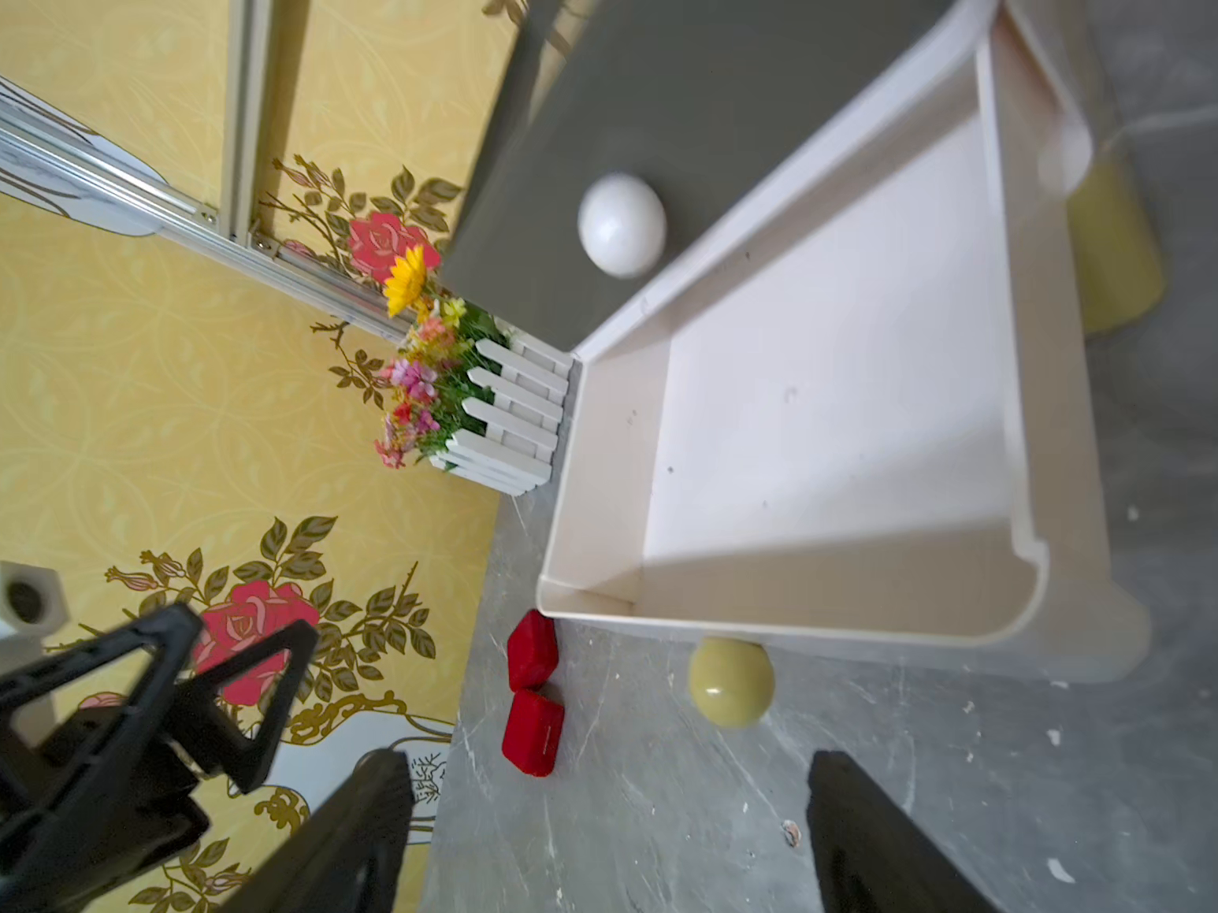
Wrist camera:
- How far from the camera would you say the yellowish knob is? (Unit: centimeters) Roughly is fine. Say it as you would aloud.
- seventeen centimetres
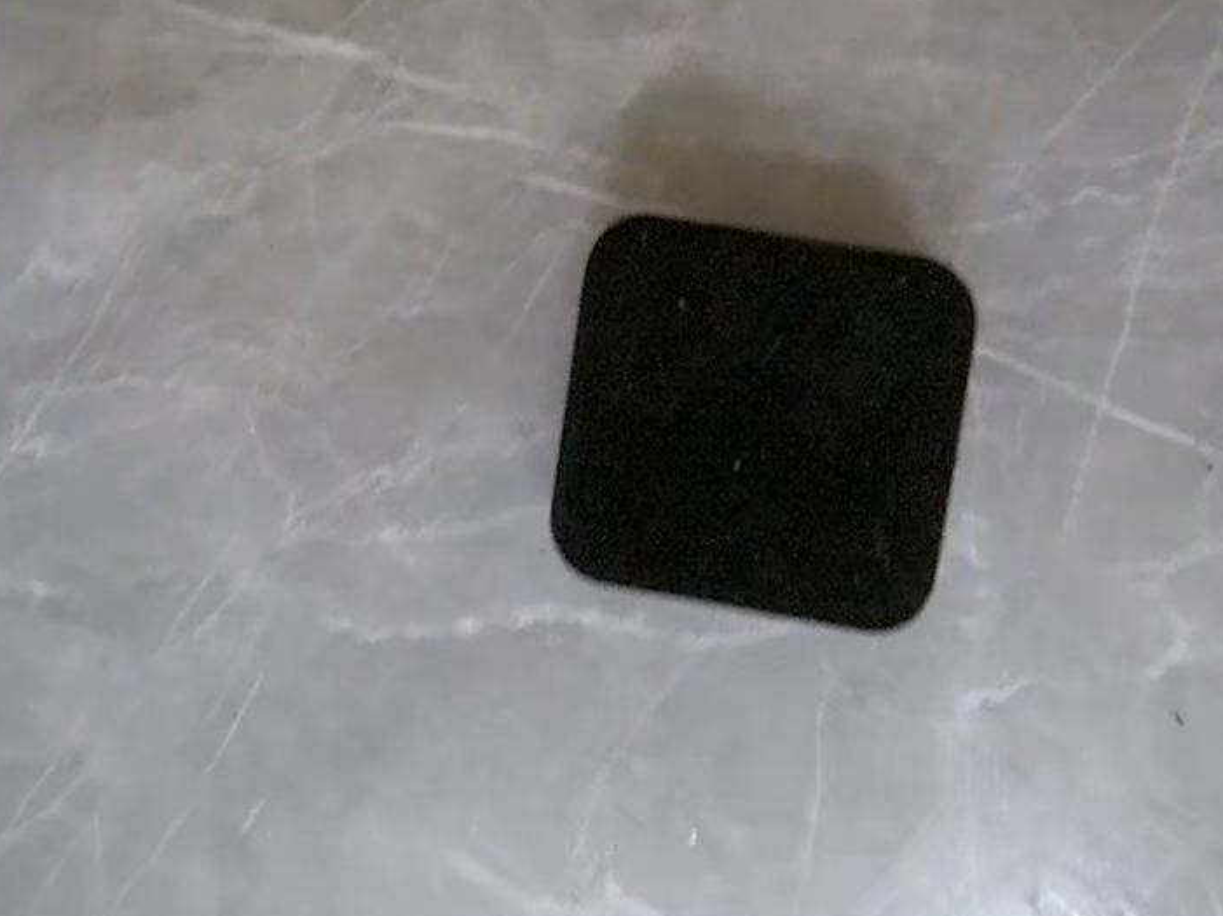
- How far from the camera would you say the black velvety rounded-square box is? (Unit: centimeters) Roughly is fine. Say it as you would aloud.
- seventeen centimetres
